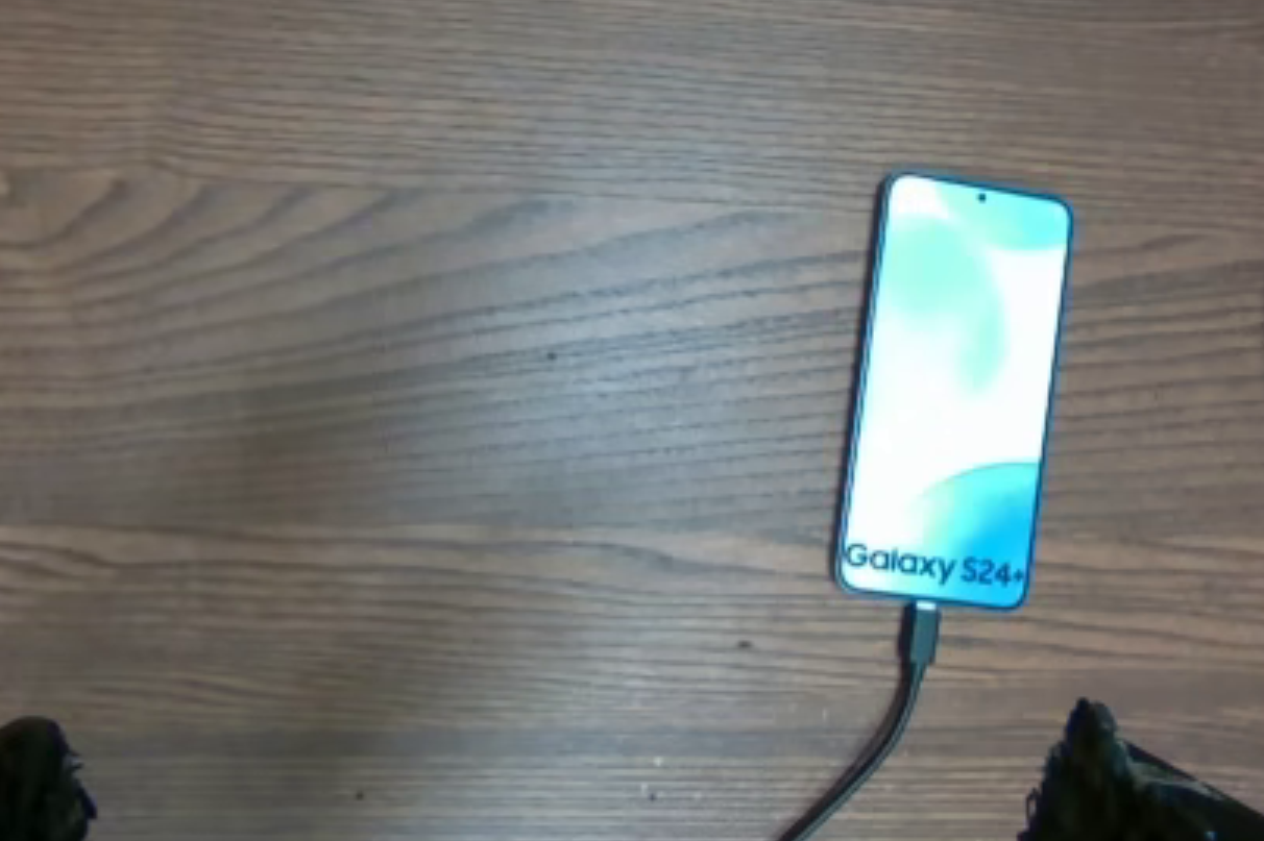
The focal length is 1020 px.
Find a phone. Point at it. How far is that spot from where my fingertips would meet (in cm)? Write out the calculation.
Where the fingertips would meet: pixel (565, 779), depth ≈ 9.5 cm
Phone: pixel (971, 251), depth ≈ 38.3 cm
Ahead = object depth - fingertip depth = 38.3 - 9.5 = 28.8 cm
Right of the fingertips ≈ 15.0 cm
Down from the fingertips ≈ -9.8 cm
Distance = √(ahead² + right² + down²) = √(28.8² + 15.0² + (-9.8)²) = 33.9 cm
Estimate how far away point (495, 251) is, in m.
0.372
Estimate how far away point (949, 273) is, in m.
0.382
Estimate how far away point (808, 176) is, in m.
0.386
